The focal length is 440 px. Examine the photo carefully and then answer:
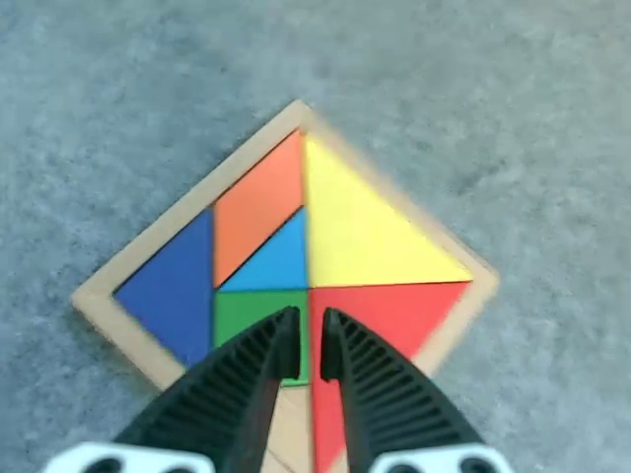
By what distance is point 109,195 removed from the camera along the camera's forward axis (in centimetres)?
18.2

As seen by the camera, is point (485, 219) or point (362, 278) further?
point (485, 219)

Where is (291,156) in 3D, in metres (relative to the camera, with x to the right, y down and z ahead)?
(-0.015, -0.035, 0.192)

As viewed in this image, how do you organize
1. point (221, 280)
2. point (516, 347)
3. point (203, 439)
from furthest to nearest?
point (516, 347), point (221, 280), point (203, 439)

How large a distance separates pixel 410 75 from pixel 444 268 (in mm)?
103

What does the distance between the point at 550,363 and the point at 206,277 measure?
149 millimetres

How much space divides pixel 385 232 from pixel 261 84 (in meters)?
0.092

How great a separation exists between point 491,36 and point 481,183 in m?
0.090

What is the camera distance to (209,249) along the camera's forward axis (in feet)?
0.568

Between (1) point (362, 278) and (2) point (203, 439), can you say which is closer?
(2) point (203, 439)

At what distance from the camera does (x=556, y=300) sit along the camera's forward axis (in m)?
0.201

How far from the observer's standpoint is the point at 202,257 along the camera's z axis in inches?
6.77

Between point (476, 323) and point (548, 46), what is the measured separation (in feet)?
0.540

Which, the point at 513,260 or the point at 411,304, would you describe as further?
the point at 513,260

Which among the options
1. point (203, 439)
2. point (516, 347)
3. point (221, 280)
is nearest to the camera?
point (203, 439)

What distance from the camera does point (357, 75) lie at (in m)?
0.220

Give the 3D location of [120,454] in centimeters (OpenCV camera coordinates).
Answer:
(-3.4, 3.6, 7.3)

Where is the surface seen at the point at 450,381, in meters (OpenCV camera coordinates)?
(0.050, 0.059, 0.182)

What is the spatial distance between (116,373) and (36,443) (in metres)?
0.033

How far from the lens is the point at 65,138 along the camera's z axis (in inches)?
7.33

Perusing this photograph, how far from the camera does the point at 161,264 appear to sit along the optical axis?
169 millimetres

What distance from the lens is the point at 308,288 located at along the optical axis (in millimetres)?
175

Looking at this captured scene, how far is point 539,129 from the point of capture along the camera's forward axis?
0.753ft
